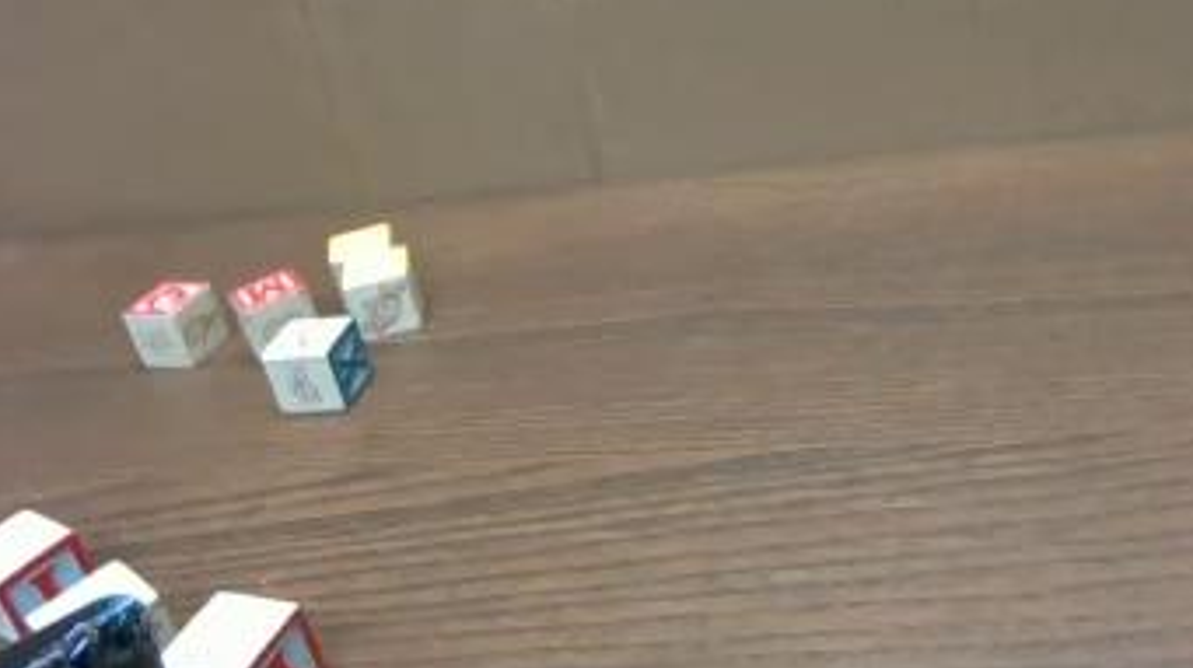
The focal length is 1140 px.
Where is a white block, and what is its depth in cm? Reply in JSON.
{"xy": [26, 561], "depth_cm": 37.3}
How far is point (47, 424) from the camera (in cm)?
51.2
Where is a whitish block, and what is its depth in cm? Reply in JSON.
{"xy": [243, 662], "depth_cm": 31.6}
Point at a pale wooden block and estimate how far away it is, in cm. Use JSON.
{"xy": [313, 358], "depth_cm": 46.7}
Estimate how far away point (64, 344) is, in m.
0.58
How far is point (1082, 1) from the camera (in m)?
0.57
